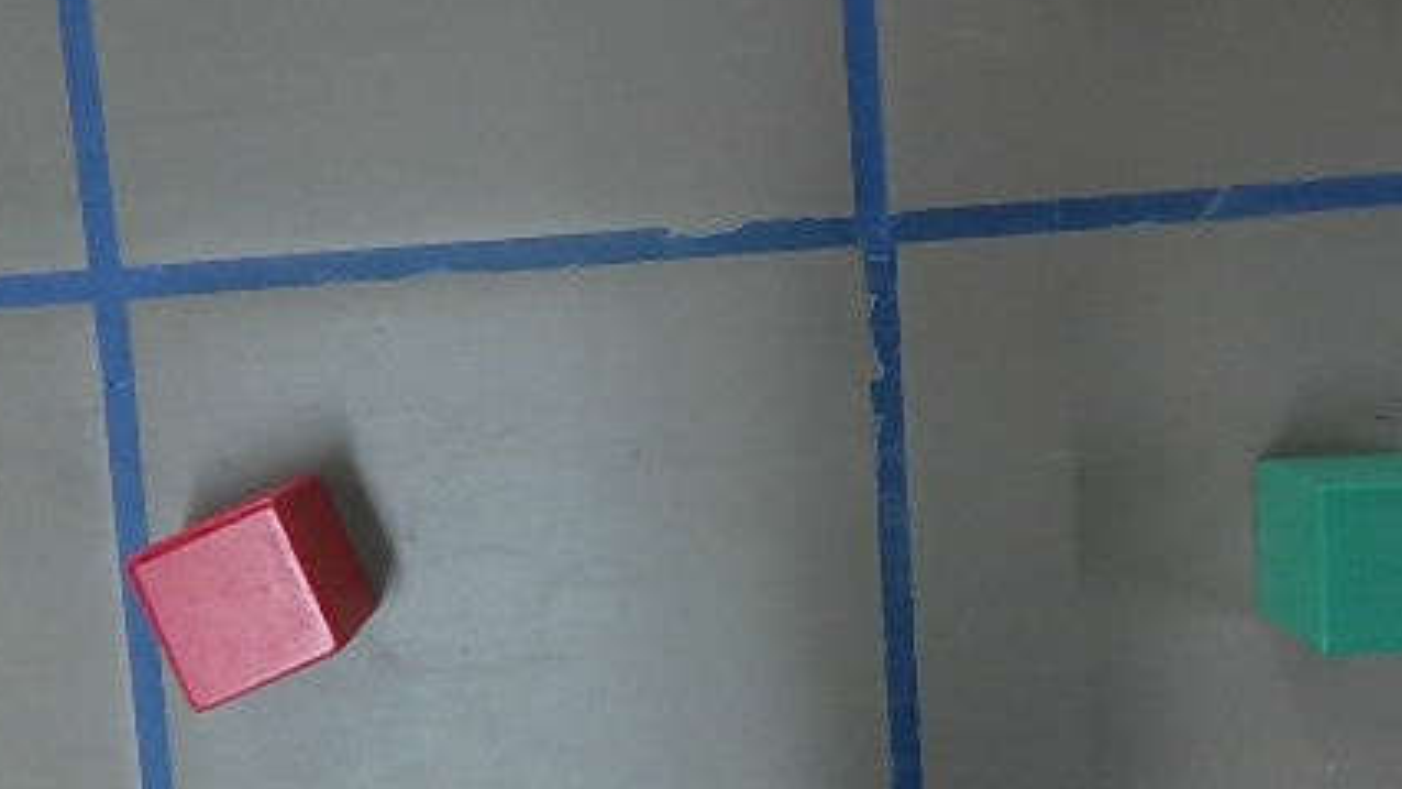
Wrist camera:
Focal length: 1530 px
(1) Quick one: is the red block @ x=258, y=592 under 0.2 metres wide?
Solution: Yes.
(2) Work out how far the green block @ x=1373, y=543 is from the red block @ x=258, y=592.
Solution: The distance is about 0.314 metres.
